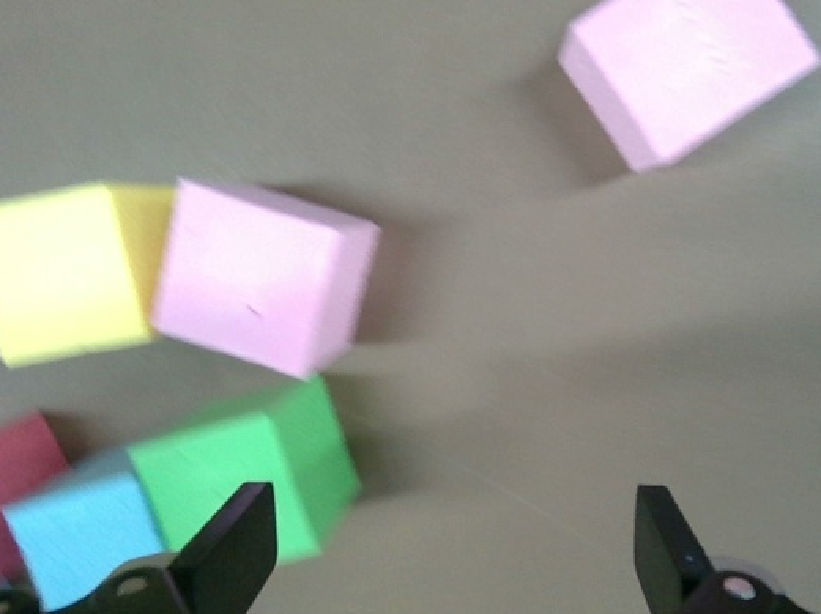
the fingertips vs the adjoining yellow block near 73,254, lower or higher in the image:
lower
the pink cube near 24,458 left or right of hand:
left
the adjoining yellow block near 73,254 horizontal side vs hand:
left
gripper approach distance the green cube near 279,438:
3 inches
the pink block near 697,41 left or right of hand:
right
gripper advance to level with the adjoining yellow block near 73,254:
3 inches
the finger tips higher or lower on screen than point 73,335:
lower
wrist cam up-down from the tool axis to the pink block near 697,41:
6 inches up
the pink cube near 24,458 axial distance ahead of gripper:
5 inches
